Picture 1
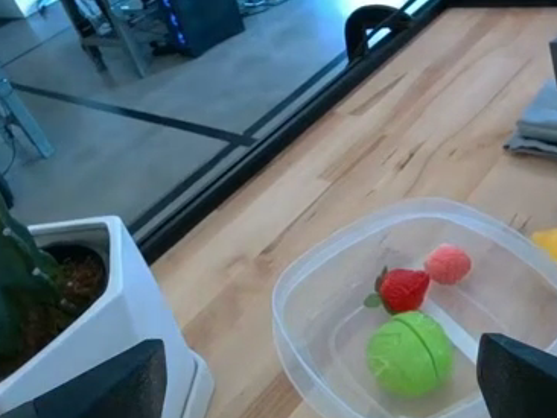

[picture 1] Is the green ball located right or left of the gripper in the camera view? right
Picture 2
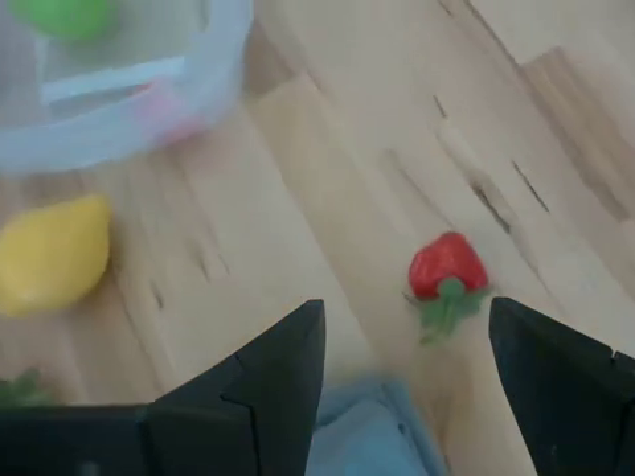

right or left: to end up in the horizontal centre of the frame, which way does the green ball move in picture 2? right
